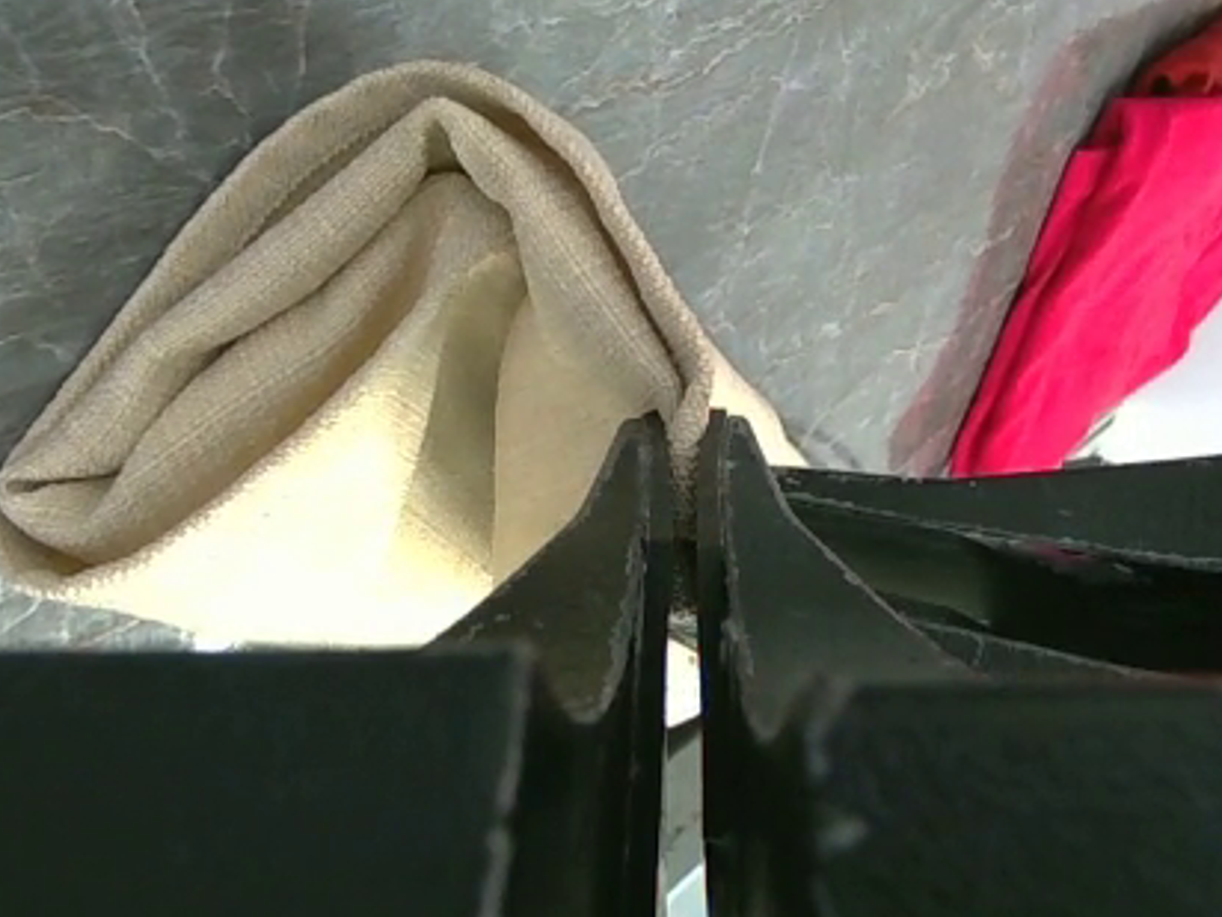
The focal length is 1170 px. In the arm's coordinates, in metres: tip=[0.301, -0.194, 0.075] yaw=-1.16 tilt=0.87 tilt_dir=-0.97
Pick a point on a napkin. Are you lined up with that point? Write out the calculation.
Napkin: at (271, 378)
Spot straight below the gripper: (580, 366)
Gap right in the picture ≈ -0.028 m
Gap up in the picture ≈ -0.003 m
Picture right, in the arm's axes = (cos(yaw), sin(yaw)) = (cos(-1.16), sin(-1.16)) = (0.399, -0.917)
Picture up, in the arm's axes = (-sin(yaw), cos(yaw)) = (0.917, 0.399)
Move = gap right × picture right + gap up × picture up = -0.028 × (0.399, -0.917) + (-0.003) × (0.917, 0.399) = (-0.014, 0.024) m
New position = tip + move = (0.301, -0.194) + (-0.014, 0.024) = (0.287, -0.170) m
Distance to move = √((-0.014)² + 0.024²) = 0.028 m
Lined up (within 0.02 m)? 0.028 ≥ 0.02, so no
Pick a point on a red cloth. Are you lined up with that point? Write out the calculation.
Red cloth: at (1161, 215)
Spot straight below the gripper: (580, 366)
Gap right in the picture ≈ 0.340 m
Gap up in the picture ≈ -0.188 m (measured in the arm's xy plane; from this camera angle, the point appears above the landing spot)
Picture right, in the arm's axes = (cos(yaw), sin(yaw)) = (cos(-1.16), sin(-1.16)) = (0.399, -0.917)
Picture up, in the arm's axes = (-sin(yaw), cos(yaw)) = (0.917, 0.399)
Move = gap right × picture right + gap up × picture up = 0.340 × (0.399, -0.917) + (-0.188) × (0.917, 0.399) = (-0.037, -0.387) m
New position = tip + move = (0.301, -0.194) + (-0.037, -0.387) = (0.264, -0.581) m
Distance to move = √((-0.037)² + (-0.387)²) = 0.389 m
Lined up (within 0.02 m)? 0.389 ≥ 0.02, so no
